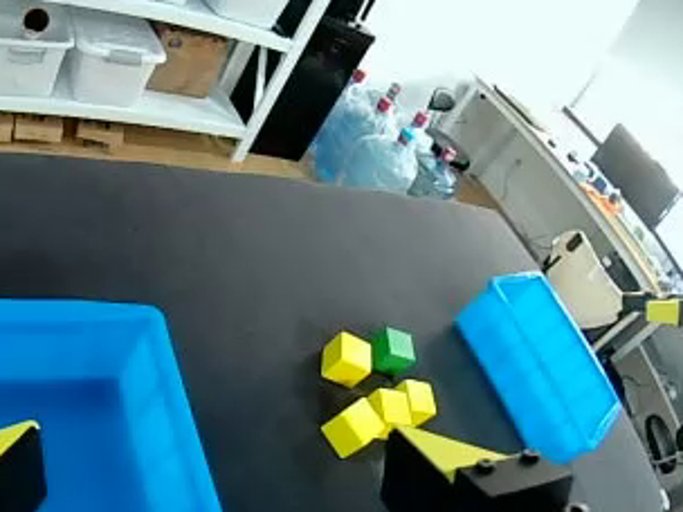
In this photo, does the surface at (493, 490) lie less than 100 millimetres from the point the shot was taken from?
yes
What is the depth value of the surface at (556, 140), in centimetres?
Maybe 250.1 centimetres.
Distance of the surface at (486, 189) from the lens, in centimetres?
The surface at (486, 189) sits about 335.2 centimetres away.
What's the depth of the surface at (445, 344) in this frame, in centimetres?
Maybe 52.1 centimetres.
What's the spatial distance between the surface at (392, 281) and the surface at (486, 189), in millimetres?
~3035 millimetres
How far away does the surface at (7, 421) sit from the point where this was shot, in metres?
Maybe 0.206 metres.
